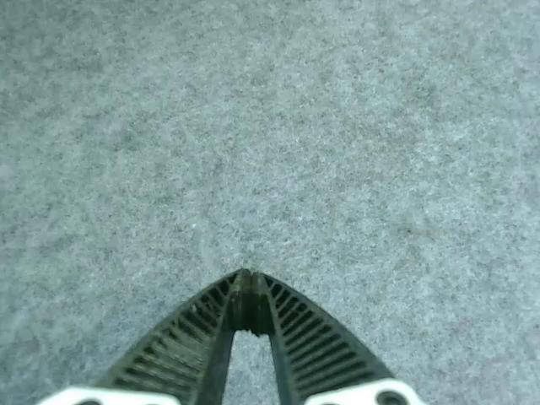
how far away is the spot at (471, 101) from the camera in this shot The camera is 8.0 inches from the spot at (471, 101).
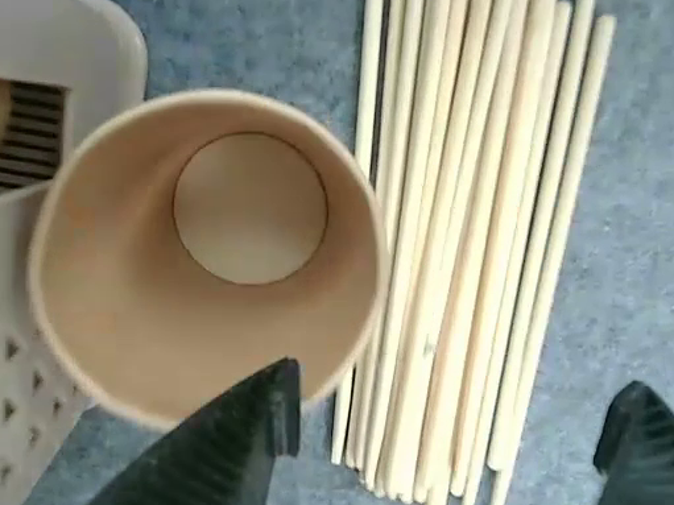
how far away is the spot at (565, 147) from the camera in this shot The camera is 8.0 inches from the spot at (565, 147).
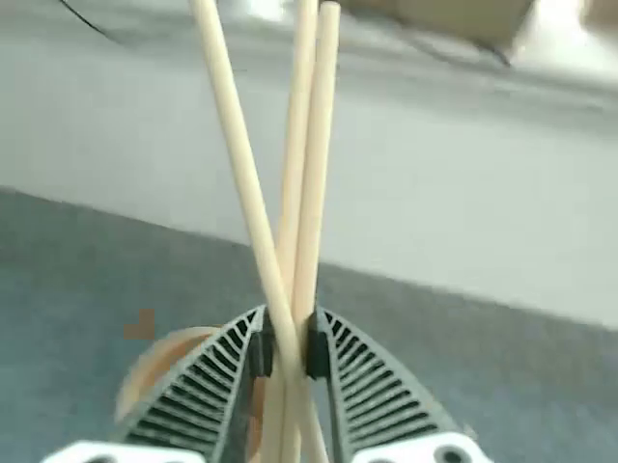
how far away is the spot at (83, 438) from the camera in this shot The camera is 14.2 inches from the spot at (83, 438).
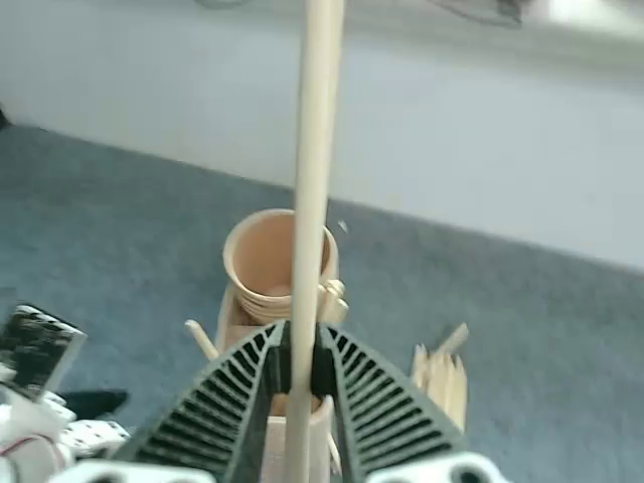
how far away is the spot at (36, 192) from the camera in this shot The camera is 24.2 inches from the spot at (36, 192).
